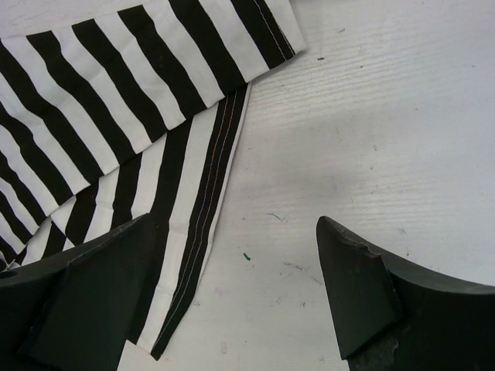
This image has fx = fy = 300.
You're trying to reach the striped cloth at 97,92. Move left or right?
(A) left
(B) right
A
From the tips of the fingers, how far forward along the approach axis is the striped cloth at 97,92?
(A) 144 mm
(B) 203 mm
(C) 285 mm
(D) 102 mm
A
